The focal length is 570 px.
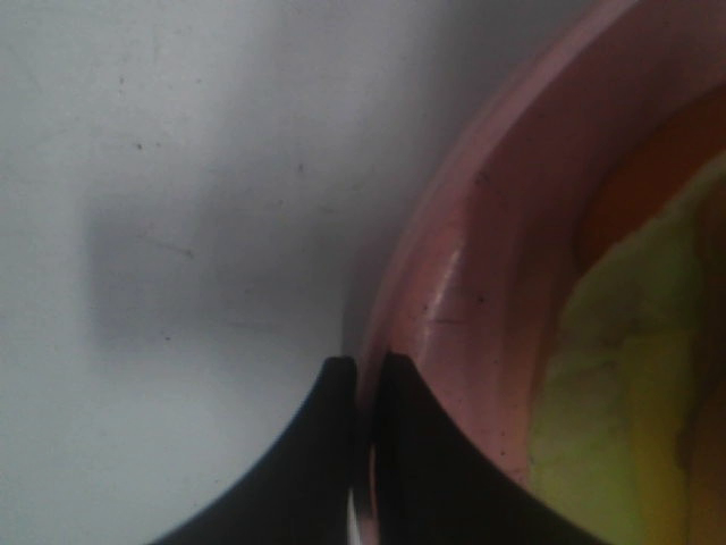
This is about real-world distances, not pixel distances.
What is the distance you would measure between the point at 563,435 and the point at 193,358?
8.6 centimetres

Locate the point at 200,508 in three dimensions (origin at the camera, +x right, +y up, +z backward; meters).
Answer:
(-0.043, -0.068, -0.151)

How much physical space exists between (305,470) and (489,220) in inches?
2.54

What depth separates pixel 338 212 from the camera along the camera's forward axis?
0.402 ft

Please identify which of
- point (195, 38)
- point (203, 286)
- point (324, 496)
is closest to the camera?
point (324, 496)

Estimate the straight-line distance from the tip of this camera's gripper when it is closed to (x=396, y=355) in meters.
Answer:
0.012

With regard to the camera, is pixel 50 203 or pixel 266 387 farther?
pixel 266 387

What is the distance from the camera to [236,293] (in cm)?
12.8

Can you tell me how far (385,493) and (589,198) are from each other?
71 mm

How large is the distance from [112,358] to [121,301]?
0.015 metres

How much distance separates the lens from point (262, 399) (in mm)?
140

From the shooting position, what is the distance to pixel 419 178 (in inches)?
4.77

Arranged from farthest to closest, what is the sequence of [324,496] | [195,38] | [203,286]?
[203,286]
[195,38]
[324,496]

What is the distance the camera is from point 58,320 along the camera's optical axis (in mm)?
126

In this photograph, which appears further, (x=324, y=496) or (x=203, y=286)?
(x=203, y=286)

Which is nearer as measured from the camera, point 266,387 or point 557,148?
point 557,148

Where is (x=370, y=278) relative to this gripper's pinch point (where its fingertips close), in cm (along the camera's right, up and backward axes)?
(0.2, 2.5, -0.9)

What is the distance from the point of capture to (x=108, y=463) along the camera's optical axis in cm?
14.3

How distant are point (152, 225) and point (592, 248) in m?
0.091

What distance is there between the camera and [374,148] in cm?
11.8

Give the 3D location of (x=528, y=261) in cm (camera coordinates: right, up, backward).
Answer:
(3.5, -0.2, -12.2)

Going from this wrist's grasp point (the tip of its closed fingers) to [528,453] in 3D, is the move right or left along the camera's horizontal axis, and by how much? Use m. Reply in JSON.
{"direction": "right", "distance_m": 0.038}

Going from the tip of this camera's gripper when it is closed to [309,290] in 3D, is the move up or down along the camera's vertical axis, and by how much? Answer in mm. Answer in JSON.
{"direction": "up", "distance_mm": 22}

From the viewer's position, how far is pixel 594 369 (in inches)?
4.83

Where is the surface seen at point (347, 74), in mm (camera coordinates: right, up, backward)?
(-3, 35, -111)

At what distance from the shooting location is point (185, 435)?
14.2cm

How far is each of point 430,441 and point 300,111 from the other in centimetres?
6.7
